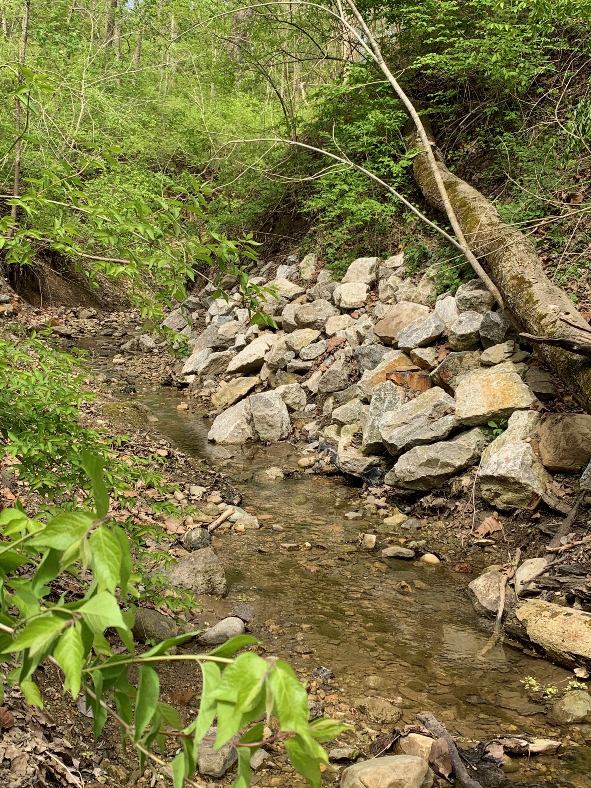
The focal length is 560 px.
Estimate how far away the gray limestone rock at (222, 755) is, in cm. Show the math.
Opposite edges: (215, 727), (215, 777)
Actual size ≈ 24.2 cm
Size in pixels = 777 − 727 = 50 px
Distance from the camera = focal length × actual size ÷ size in pixels = 560 × 24.2 ÷ 50 = 271.0 cm
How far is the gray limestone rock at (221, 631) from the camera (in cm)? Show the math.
Opposite edges: (198, 642), (243, 621)
Actual size ≈ 33.4 cm
Size in pixels = √((243 − 198)² + (642 − 621)²) = 50 px
Distance from the camera = focal length × actual size ÷ size in pixels = 560 × 33.4 ÷ 50 = 374.1 cm
